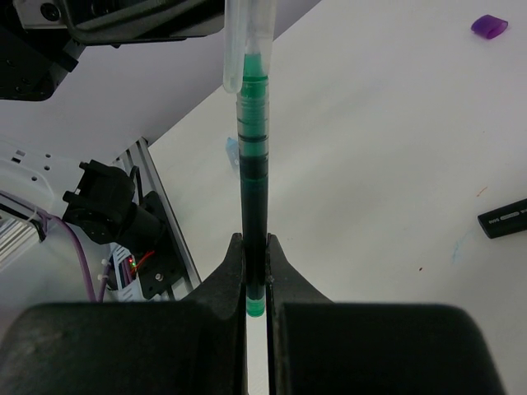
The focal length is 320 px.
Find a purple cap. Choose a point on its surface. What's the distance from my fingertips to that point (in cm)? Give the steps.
Where the fingertips would meet: pixel (257, 243), depth ≈ 14.9 cm
Purple cap: pixel (489, 26), depth ≈ 40.0 cm
Ahead = object depth - fingertip depth = 40.0 - 14.9 = 25.1 cm
Right of the fingertips ≈ 28.7 cm
Down from the fingertips ≈ -23.6 cm
Total distance = √(ahead² + right² + down²) = √(25.1² + 28.7² + (-23.6)²) = 44.8 cm
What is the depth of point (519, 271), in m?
0.261
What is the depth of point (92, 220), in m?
0.391
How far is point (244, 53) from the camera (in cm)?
8.4
